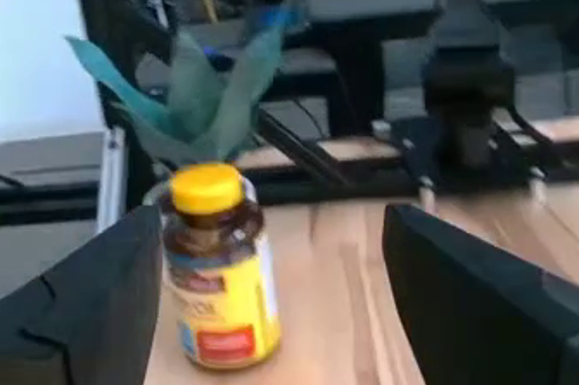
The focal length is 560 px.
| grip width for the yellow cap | 4.5 centimeters |
